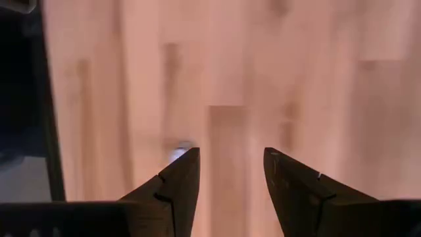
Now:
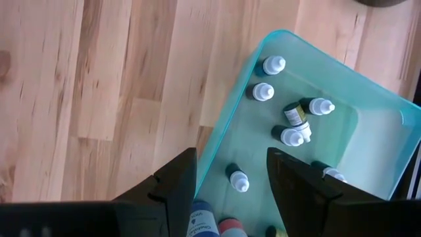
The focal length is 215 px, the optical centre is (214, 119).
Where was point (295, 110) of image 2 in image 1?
out of view
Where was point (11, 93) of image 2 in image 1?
[285, 23]
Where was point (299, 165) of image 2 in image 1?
on the gripper
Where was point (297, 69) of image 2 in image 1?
out of view
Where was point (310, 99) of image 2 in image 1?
out of view
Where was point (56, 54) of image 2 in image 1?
out of view
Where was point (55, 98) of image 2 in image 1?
[329, 19]
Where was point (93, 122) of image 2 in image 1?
[372, 39]
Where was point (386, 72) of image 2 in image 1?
out of view
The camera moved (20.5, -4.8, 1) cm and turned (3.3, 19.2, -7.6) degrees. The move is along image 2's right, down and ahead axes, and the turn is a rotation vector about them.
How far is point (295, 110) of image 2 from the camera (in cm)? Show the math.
Same point in image 1: out of view, so can't triangulate
Depth by eye: about 23.4 cm
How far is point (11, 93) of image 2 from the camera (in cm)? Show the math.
Same point in image 1: (285, 23)
Lens distortion: small
Without the rotation = (285, 23) rotated by (-3.3, -19.2, 7.6) degrees = (220, 47)
Shift in x = 220 - 11 = 209 px
Pixels from centre = 220 - 214 = 6 px
Depth = (focal length * move right - pixels from centre * move ahead) / shift = (215 * 20.5 - 6 * 1) / 209 = (4407.5 - 6) / 209 = 4401.5 / 209 = 21.1 cm
